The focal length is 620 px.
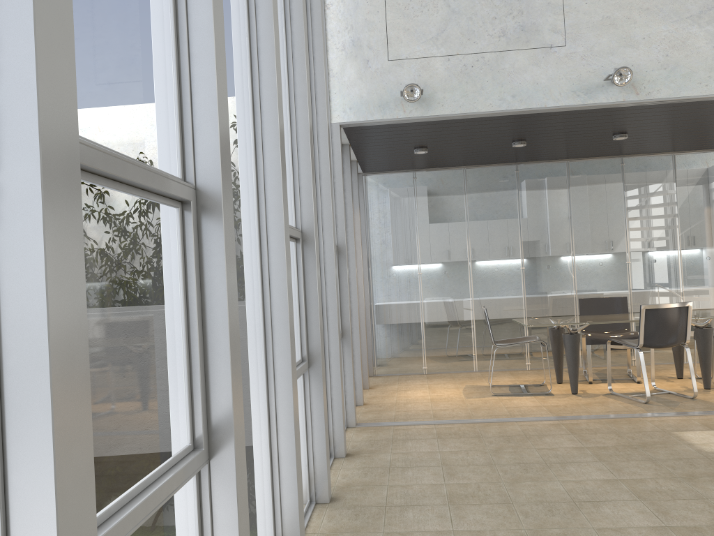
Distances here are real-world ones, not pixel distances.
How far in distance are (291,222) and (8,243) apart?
104 inches

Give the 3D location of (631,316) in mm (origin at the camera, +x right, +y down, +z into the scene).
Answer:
(2958, 522, 6666)

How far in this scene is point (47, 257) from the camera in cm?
93

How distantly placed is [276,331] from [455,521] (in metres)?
1.47

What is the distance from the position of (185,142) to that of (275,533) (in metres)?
1.78

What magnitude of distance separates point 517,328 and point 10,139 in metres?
7.63

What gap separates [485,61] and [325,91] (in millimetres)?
1657

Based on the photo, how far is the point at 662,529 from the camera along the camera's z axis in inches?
119

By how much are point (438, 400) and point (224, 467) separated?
4.83 m

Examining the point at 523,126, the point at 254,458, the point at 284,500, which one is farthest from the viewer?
the point at 523,126

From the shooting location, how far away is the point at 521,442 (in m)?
4.68

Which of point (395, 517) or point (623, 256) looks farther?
point (623, 256)

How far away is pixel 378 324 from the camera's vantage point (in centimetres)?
823

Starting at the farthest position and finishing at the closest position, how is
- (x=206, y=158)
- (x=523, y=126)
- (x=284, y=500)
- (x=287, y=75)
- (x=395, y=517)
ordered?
(x=523, y=126) > (x=287, y=75) > (x=395, y=517) > (x=284, y=500) > (x=206, y=158)

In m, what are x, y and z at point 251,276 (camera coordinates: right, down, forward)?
(-0.44, 0.04, 2.58)

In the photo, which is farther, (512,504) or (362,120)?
(362,120)

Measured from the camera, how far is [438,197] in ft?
26.7

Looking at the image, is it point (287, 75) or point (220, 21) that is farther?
point (287, 75)

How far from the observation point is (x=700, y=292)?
788 centimetres

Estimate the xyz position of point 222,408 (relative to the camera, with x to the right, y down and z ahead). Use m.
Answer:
(-0.40, 0.42, 1.83)

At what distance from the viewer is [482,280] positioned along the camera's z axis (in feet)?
26.6

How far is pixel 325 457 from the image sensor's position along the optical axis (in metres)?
3.64

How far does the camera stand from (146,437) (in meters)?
1.49
